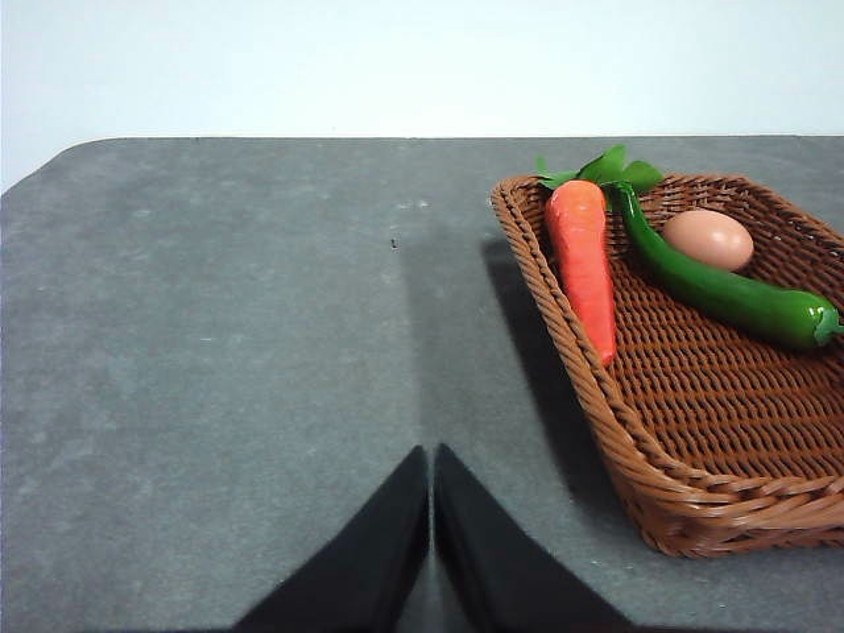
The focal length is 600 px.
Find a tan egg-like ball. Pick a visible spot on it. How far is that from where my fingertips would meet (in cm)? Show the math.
Where the fingertips would meet: pixel (436, 461), depth ≈ 12.3 cm
Tan egg-like ball: pixel (716, 240), depth ≈ 39.2 cm
Forward = object depth - fingertip depth = 39.2 - 12.3 = 26.9 cm
Right of the fingertips ≈ 18.4 cm
Down from the fingertips ≈ -8.0 cm
Total distance = sqrt(forward^2 + right^2 + down^2) = sqrt(26.9^2 + 18.4^2 + (-8.0)^2) = 33.6 cm
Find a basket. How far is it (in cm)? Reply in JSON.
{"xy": [719, 425], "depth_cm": 29.3}
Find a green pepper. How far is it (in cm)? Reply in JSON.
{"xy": [798, 319], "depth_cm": 32.0}
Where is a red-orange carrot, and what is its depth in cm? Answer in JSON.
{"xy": [575, 210], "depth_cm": 37.4}
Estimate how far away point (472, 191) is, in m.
0.579
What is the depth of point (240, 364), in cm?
34.7
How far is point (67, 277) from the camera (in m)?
0.426
